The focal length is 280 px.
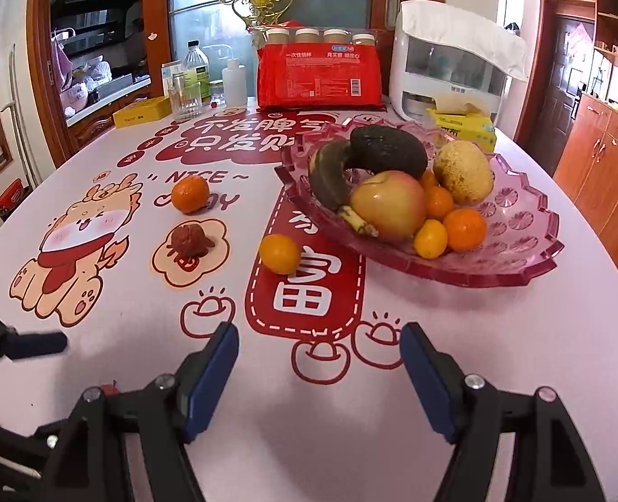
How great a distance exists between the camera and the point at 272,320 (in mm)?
196

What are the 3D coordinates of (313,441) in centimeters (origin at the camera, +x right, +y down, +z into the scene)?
(0.1, 11.3, 13.5)

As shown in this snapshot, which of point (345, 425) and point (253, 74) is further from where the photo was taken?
point (253, 74)

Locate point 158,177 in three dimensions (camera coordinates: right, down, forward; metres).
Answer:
(-0.226, -0.111, 0.358)

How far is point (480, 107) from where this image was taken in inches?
16.30

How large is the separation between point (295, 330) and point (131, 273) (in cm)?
17.0

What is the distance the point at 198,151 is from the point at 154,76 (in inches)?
21.86

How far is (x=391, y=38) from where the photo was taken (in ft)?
1.696

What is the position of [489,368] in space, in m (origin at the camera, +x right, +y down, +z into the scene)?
(0.134, 0.088, 0.160)

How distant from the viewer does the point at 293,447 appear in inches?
5.20

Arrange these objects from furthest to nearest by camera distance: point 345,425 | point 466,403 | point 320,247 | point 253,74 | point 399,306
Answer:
point 253,74 > point 320,247 > point 399,306 > point 345,425 > point 466,403

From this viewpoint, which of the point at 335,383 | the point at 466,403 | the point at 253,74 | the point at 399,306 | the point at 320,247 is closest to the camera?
the point at 466,403

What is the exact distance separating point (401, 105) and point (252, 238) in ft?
1.529

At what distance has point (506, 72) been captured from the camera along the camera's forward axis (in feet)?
1.204

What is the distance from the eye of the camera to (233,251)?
24.7 centimetres

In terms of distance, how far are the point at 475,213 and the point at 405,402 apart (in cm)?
17.6

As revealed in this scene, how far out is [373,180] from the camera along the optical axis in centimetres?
22.8

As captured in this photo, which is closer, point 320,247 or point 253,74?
point 320,247

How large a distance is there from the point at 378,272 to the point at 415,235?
4.6 centimetres

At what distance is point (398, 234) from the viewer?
0.216 m

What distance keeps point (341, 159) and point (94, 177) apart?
0.451 m

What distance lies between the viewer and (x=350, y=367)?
17.0cm

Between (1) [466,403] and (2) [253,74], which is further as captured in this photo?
(2) [253,74]
